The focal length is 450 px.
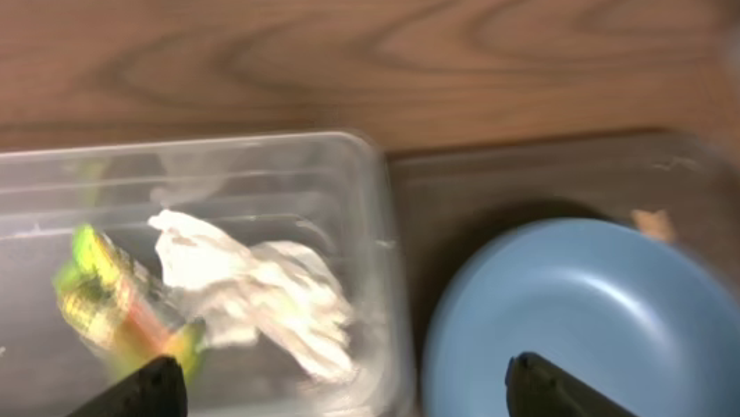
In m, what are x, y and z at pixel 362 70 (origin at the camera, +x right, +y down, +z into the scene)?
(-0.007, -0.111, 0.364)

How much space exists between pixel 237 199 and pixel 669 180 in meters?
0.330

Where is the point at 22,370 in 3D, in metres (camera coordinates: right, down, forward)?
(-0.214, 0.100, 0.260)

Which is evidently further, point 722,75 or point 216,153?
point 722,75

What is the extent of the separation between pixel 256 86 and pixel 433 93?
139 mm

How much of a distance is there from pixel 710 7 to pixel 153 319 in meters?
0.534

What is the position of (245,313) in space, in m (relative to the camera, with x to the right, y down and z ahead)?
(-0.074, 0.062, 0.263)

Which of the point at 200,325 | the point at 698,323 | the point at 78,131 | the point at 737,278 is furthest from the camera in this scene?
the point at 737,278

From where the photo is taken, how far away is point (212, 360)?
0.276 m

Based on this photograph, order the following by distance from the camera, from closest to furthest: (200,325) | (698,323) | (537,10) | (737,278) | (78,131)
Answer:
(200,325) → (698,323) → (78,131) → (737,278) → (537,10)

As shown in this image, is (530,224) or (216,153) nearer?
(216,153)

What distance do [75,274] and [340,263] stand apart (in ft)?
0.568

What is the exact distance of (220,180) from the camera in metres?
0.292

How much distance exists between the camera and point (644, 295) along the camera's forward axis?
0.308 meters

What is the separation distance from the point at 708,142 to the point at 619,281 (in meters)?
0.166

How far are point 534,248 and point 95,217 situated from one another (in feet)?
0.953

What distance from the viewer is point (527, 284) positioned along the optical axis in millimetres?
311

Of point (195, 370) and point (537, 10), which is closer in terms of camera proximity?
point (195, 370)

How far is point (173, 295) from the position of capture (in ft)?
0.869

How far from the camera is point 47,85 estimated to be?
32.6cm

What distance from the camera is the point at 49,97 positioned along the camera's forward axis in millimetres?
324

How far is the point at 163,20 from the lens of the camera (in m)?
0.356

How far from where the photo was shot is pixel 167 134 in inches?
12.84
